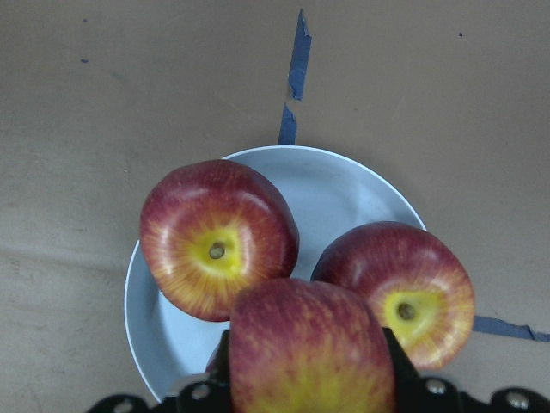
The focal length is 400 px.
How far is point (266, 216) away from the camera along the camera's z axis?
0.575 ft

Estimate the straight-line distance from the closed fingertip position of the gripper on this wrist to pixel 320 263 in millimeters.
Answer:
54

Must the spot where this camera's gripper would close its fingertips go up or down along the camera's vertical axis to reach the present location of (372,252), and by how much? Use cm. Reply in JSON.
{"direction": "up", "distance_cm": 3.8}

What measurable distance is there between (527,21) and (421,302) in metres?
0.187

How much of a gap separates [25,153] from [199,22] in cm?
13.0

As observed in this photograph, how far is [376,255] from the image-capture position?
179 mm

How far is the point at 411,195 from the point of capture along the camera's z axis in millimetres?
244

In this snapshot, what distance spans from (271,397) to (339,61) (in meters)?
0.193

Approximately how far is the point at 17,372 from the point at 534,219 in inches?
13.12

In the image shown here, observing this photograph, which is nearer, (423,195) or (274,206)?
(274,206)

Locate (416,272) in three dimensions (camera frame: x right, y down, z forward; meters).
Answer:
(0.062, 0.028, 0.175)

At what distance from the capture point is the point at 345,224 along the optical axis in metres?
0.240

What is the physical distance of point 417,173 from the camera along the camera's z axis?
24.3cm

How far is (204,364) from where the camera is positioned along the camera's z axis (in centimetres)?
24.0

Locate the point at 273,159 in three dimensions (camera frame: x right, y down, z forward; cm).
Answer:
(-0.1, -2.7, 22.4)

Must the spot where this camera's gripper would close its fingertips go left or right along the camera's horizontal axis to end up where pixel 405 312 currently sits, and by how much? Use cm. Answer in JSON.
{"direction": "right", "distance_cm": 4.6}

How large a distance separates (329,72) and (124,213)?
150 millimetres

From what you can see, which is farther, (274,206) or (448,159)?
(448,159)

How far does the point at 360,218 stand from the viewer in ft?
0.787

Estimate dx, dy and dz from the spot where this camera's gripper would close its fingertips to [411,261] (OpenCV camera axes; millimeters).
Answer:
(47, -34, 16)

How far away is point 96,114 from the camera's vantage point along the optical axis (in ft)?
0.778

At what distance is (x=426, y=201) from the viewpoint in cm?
24.4

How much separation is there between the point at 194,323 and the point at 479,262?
0.586 ft

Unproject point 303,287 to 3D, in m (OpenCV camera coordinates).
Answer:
(0.009, 0.027, 0.137)
